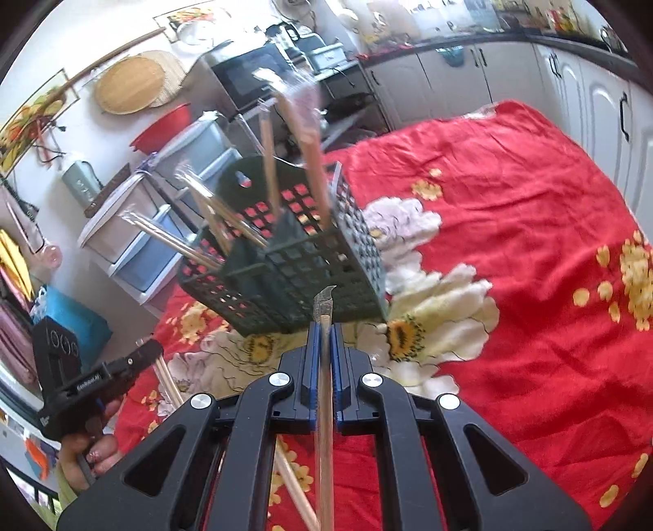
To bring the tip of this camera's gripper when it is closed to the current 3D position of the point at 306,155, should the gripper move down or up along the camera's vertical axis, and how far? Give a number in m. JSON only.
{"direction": "up", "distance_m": 0.086}

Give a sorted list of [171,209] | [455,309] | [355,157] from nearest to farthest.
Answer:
[455,309], [355,157], [171,209]

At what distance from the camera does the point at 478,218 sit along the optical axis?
220 mm

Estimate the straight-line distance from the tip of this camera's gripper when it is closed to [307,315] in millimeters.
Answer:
100

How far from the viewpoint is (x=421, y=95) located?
1344 millimetres

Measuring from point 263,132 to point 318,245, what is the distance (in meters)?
0.102

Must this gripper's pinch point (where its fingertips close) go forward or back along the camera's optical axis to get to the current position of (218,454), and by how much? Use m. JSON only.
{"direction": "back", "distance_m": 0.072}

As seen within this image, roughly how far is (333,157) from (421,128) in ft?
0.673

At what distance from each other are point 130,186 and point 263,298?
2.580ft

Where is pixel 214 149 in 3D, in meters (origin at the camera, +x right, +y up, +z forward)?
(-0.426, 0.464, 0.828)

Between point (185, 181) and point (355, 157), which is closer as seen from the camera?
point (185, 181)

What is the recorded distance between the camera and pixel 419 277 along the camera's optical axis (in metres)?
0.217

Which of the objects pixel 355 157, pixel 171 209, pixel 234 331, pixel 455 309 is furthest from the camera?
pixel 171 209

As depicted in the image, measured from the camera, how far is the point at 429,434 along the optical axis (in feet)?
0.207

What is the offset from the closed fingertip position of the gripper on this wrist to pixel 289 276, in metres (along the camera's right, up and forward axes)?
(-0.027, 0.031, 0.059)

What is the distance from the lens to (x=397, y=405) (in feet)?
0.218

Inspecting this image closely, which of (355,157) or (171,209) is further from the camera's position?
(171,209)

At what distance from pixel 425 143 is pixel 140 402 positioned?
0.660m

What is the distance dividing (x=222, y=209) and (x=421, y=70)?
5.731ft

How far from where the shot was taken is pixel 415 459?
1.79 inches

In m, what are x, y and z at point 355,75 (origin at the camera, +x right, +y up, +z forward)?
(0.231, 1.418, 1.425)

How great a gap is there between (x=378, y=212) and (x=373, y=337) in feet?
0.559

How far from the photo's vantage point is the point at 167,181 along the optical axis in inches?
29.58

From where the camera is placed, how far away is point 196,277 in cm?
21.0

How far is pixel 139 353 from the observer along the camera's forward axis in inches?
7.38

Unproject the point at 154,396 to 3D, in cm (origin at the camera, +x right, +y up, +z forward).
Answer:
(-26.2, -19.7, 28.4)

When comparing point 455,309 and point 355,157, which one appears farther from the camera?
point 355,157
